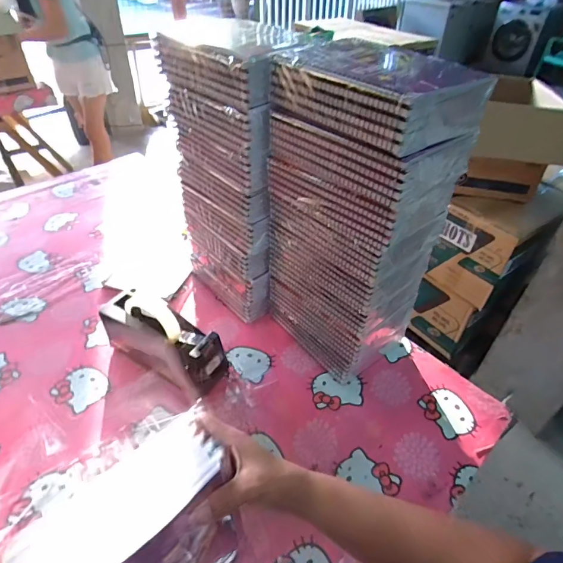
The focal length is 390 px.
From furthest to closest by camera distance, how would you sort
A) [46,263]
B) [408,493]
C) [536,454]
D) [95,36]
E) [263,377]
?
[95,36]
[536,454]
[46,263]
[263,377]
[408,493]

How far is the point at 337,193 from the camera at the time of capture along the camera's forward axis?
0.464 meters

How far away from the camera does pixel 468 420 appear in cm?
61.1

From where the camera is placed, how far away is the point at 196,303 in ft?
2.542

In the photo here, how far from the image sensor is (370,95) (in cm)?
36.8

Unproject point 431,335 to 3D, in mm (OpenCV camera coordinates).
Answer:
(595, 212, 1563)

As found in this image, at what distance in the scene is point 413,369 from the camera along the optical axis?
678mm

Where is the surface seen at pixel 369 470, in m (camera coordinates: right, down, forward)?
(0.121, 0.261, 0.549)

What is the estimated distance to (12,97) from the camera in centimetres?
171.5

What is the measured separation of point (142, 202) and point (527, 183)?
1185 mm

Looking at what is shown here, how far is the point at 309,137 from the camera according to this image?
17.78 inches

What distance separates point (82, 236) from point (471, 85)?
0.859 metres

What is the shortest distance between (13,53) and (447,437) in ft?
6.703

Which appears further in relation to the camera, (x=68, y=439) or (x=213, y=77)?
(x=68, y=439)

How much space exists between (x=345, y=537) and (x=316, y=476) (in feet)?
0.180

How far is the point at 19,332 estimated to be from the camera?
0.709 meters

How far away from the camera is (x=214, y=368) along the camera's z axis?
608 mm

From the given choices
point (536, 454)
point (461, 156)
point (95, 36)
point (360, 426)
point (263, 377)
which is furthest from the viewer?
point (95, 36)

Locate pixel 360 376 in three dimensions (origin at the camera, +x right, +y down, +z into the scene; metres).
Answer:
(0.132, 0.159, 0.663)

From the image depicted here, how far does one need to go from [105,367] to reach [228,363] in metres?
0.202

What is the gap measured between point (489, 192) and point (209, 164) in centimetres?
102.0

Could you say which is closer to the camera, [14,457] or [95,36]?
[14,457]
